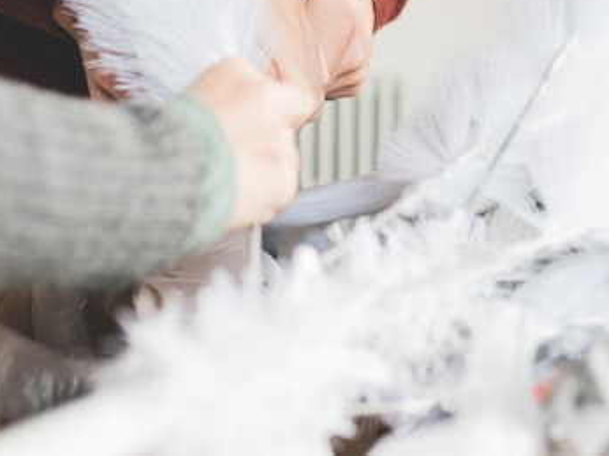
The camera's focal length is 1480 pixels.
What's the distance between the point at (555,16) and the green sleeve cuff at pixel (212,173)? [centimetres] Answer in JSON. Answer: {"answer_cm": 30.3}
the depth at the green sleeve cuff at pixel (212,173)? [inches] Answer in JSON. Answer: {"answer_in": 36.6}
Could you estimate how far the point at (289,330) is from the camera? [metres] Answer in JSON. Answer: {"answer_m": 0.882}
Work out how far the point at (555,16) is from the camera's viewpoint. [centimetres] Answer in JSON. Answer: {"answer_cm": 108.0}
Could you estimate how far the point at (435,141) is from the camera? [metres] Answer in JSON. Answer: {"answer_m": 1.095}
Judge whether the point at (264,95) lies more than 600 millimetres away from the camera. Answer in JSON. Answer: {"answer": true}
